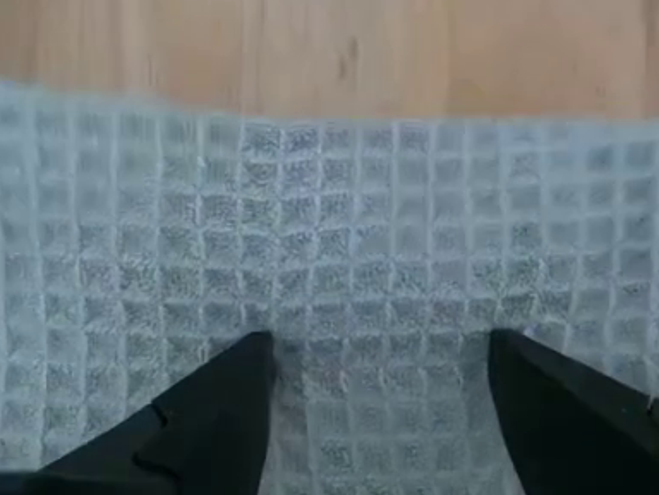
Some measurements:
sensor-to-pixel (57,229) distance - 10.7 centimeters
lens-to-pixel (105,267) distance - 10.7 centimeters
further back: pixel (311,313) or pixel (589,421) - Pixel (311,313)
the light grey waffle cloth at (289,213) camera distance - 10.8 centimeters
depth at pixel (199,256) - 10.7 centimeters
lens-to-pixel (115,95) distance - 12.5 centimeters
